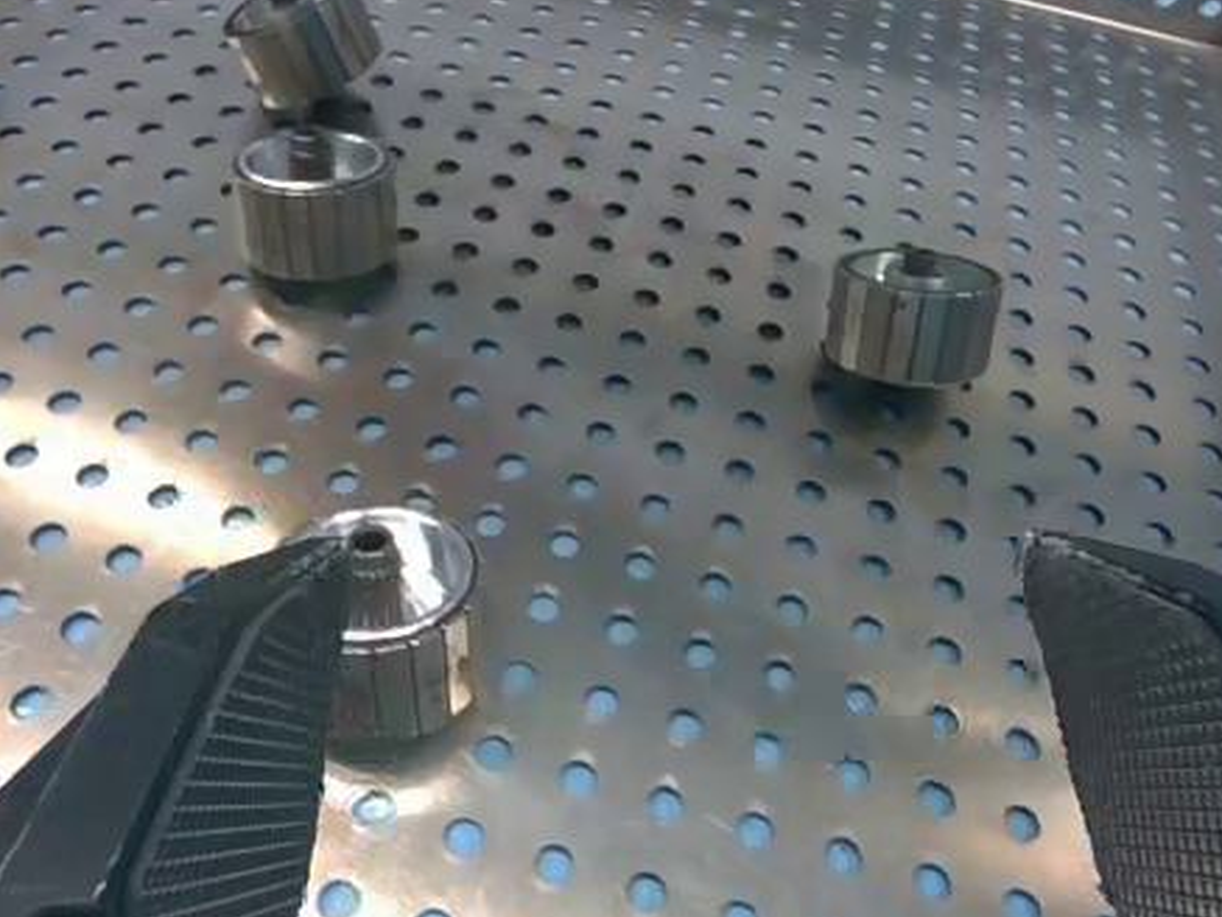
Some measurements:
open gripper how much for the metal roller at pixel [915, 308], in centimeters? Tell me briefly.
=> Width-wise, the metal roller at pixel [915, 308] comes in at 3.5 cm.
Could you estimate how far the metal roller at pixel [915, 308] is from the camera, in centimeters? Tell me briefly.
=> Along the camera's viewing axis, the metal roller at pixel [915, 308] is 23.5 cm out.
